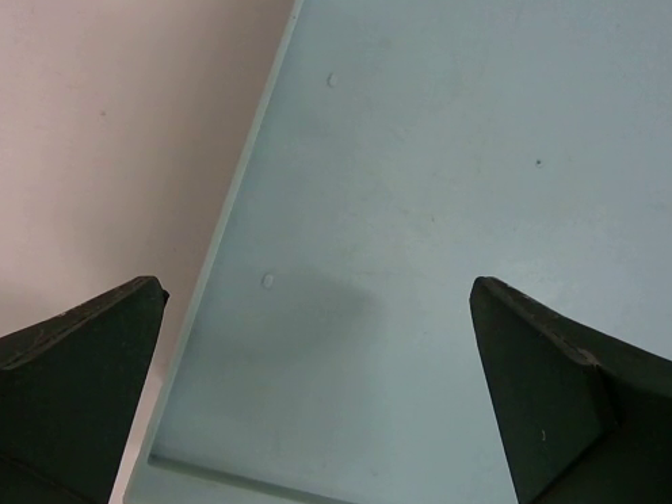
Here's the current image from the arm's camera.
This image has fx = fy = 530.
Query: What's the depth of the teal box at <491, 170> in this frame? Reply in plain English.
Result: The camera is separated from the teal box at <491, 170> by 8.4 inches.
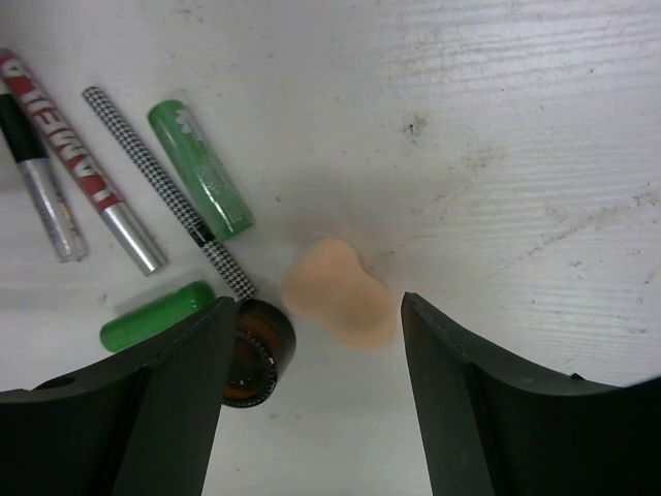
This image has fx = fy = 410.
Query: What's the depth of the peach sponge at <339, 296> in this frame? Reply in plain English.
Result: The camera is separated from the peach sponge at <339, 296> by 7.4 inches.
